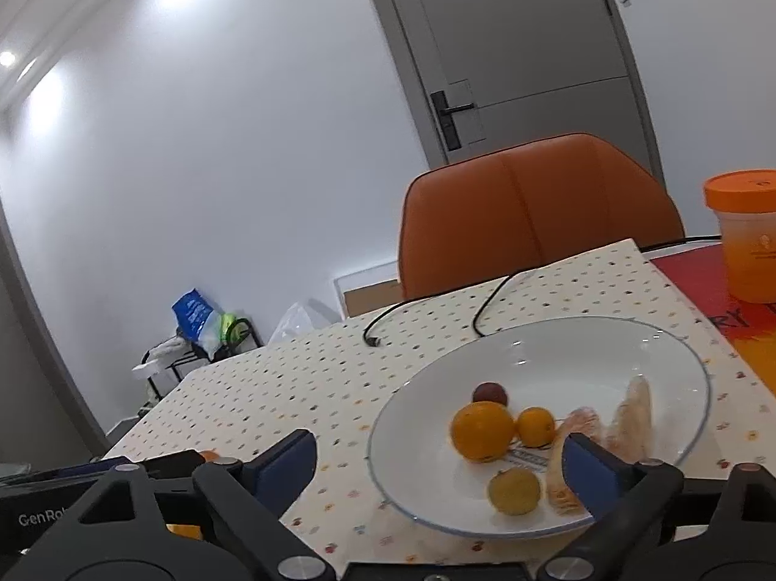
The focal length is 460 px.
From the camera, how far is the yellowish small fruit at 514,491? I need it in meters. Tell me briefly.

The yellowish small fruit at 514,491 sits about 0.216 m away.

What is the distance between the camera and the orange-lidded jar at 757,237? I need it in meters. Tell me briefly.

It's about 0.306 m away.

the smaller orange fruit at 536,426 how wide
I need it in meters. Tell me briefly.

I'd put it at 0.024 m.

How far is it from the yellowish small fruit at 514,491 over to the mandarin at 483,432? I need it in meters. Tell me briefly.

Approximately 0.048 m.

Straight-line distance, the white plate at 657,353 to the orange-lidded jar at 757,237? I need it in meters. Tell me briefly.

0.159 m or so.

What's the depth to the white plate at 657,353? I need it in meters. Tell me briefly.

It's roughly 0.270 m from the lens.

